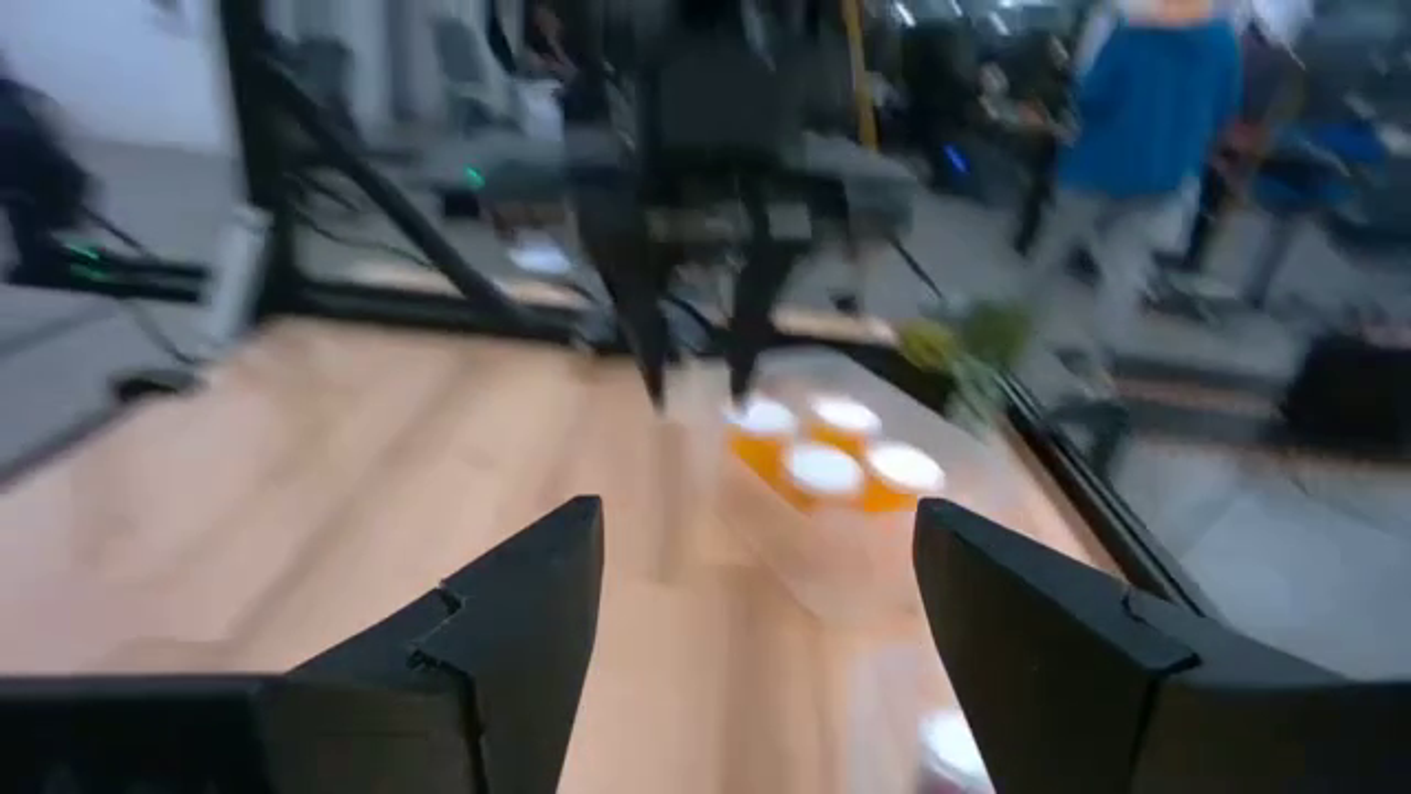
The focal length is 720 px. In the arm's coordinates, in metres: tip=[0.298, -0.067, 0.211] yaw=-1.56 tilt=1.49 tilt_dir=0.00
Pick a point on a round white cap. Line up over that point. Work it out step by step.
Round white cap: pixel (825, 473)
Going straight down, the gripper lands: below the picture
Offset right in the picture: about 0.084 m
Offset up in the picture: about 0.285 m
Picture right, in the arm's axes = (cos(yaw), sin(yaw)) = (cos(-1.56), sin(-1.56)) = (0.011, -1.000)
Picture up, in the arm's axes = (-sin(yaw), cos(yaw)) = (1.000, 0.011)
Move = offset right * picture right + offset up * picture up = 0.084 * (0.011, -1.000) + 0.285 * (1.000, 0.011) = (0.286, -0.081) m
Target = tip + move = (0.298, -0.067) + (0.286, -0.081) = (0.584, -0.148) m
Distance to move = sqrt(0.286^2 + (-0.081)^2) = 0.297 m
Already lined up (within 0.02 m)? 0.297 >= 0.02, so no
